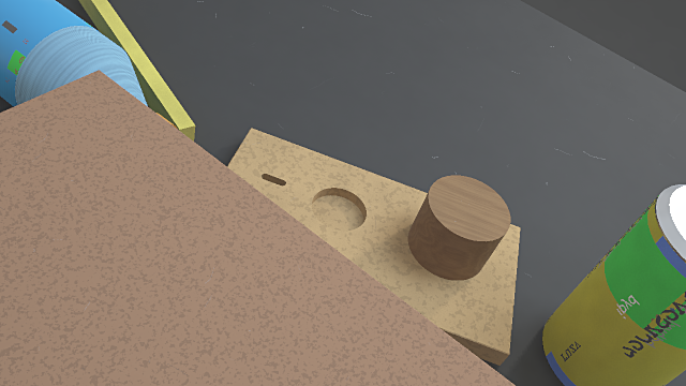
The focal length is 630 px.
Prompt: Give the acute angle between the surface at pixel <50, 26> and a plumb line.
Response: 86 degrees

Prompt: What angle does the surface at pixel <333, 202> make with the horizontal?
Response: 0 degrees

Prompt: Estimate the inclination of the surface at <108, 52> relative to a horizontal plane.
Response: 35 degrees

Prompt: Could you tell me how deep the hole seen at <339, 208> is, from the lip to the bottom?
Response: 0.007 metres

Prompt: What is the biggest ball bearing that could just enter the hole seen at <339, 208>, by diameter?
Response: 0.035 metres

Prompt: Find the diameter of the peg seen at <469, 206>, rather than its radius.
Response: 0.050 metres

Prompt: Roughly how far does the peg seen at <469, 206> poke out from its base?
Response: 0.038 metres

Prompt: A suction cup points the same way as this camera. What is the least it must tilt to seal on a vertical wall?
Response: 45 degrees

